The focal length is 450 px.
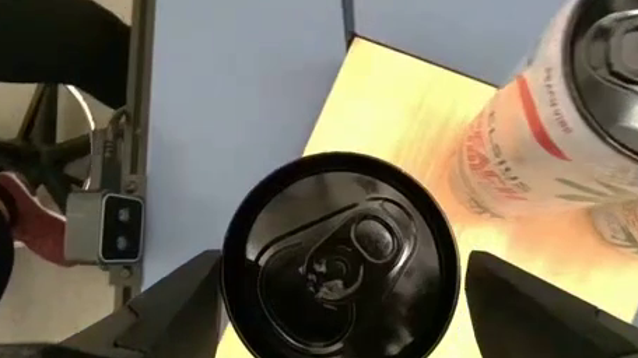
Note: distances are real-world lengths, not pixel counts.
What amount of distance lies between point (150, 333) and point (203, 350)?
23mm

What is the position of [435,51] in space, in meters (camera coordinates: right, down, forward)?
(0.084, -0.092, 0.330)

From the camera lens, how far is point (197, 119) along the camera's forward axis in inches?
12.92

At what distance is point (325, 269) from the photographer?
0.356 feet

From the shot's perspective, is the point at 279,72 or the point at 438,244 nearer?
the point at 438,244

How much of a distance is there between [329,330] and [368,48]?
0.200m

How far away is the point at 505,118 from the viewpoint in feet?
0.513

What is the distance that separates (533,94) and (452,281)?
6.4 centimetres

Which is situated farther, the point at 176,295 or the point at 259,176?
the point at 259,176

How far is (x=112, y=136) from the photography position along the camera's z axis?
304 mm

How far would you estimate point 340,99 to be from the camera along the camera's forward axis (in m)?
0.266

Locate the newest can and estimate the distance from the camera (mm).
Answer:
(337,270), 109 mm

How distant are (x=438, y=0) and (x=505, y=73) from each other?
0.074 m

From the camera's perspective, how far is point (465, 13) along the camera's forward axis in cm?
33.7

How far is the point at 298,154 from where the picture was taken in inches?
12.51

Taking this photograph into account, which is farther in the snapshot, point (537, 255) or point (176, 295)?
point (537, 255)

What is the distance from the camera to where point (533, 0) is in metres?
0.333

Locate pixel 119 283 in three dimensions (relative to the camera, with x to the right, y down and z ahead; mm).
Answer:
(-138, 72, 307)
